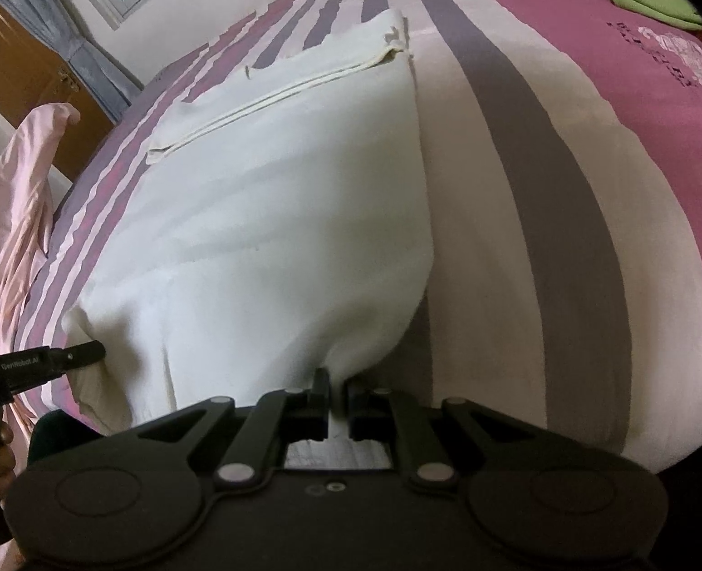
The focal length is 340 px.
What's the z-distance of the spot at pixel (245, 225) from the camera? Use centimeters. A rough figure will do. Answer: 24 cm
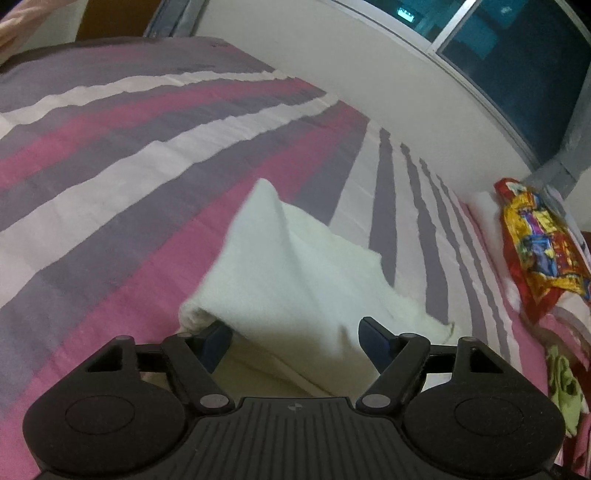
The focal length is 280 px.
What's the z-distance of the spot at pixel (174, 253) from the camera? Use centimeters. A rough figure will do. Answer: 19 cm
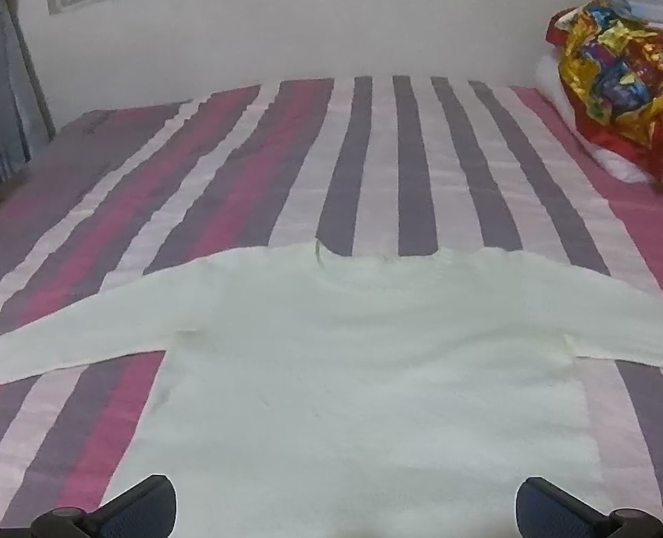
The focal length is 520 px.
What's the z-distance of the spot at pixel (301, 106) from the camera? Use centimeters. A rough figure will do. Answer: 123 cm
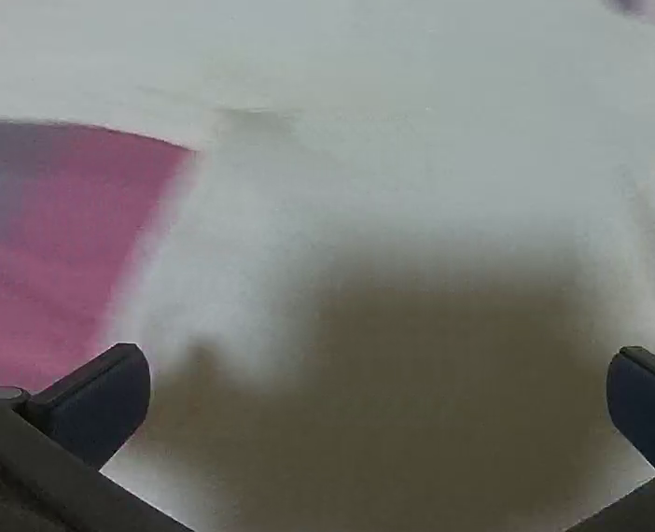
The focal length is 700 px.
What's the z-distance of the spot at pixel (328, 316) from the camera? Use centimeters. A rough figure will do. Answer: 22 cm
